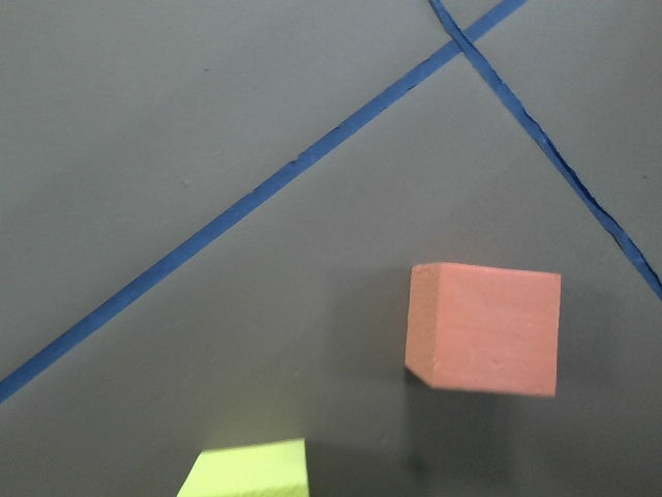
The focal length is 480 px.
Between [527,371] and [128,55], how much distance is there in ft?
0.94

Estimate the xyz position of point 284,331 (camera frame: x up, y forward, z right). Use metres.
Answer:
(-0.048, 0.287, -0.028)

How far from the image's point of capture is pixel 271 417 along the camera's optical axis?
28.1 cm

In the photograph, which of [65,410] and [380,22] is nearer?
[65,410]

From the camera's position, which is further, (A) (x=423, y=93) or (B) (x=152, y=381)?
(A) (x=423, y=93)

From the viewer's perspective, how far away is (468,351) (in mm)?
231

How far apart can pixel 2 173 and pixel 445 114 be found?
27.0 cm

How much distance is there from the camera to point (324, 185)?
0.30m

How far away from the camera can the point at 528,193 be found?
306mm

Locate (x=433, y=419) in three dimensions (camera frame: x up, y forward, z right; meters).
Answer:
(-0.101, 0.289, 0.061)

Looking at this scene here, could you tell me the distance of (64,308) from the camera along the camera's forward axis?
0.28m

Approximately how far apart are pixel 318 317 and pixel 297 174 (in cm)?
8.8

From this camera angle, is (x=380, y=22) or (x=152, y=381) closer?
(x=152, y=381)

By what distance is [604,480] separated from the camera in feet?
0.96

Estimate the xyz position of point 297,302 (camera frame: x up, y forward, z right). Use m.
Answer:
(-0.031, 0.289, -0.020)

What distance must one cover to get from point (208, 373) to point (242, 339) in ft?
0.09

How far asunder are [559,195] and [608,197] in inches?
1.30

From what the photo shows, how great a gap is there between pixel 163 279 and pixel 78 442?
0.10 metres

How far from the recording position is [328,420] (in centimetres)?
28.4

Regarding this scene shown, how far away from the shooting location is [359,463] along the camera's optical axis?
28.3cm

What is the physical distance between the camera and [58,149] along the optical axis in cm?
28.6
